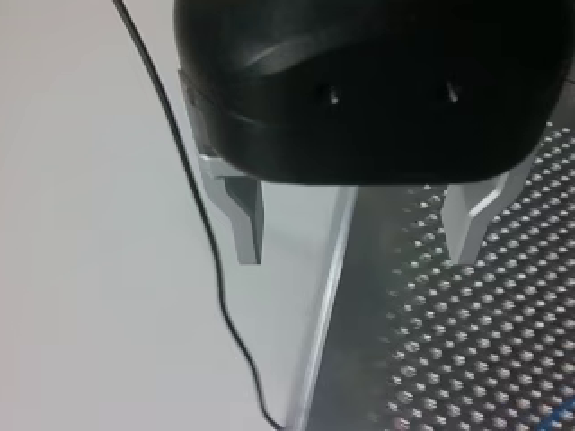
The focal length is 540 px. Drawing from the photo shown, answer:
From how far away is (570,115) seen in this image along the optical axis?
1.890ft

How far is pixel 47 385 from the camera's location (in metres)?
0.375

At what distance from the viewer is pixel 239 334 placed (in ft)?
1.353

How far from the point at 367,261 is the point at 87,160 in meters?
0.242

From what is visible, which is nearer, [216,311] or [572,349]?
[216,311]

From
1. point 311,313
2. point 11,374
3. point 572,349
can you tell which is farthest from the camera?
point 572,349

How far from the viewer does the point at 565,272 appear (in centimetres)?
49.3

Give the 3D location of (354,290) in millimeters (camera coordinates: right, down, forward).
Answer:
(55, 61, 443)

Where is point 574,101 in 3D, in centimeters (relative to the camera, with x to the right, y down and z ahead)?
(31.2, -12.4, 58.6)

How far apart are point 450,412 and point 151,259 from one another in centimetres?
26.1

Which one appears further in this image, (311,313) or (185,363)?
(311,313)

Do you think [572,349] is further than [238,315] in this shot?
Yes

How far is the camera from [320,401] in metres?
0.400

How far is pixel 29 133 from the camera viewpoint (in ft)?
1.475

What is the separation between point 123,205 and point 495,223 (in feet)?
1.076

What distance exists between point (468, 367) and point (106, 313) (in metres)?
0.284

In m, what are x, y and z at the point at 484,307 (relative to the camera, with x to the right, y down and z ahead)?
(0.169, 0.079, 0.460)

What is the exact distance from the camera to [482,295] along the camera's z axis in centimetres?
46.5

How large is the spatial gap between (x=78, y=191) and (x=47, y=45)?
146mm

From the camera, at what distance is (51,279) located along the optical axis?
1.329ft

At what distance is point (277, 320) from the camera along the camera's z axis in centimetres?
42.3

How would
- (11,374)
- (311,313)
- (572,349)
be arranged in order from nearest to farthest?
(11,374) → (311,313) → (572,349)

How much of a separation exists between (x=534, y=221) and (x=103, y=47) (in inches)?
16.76
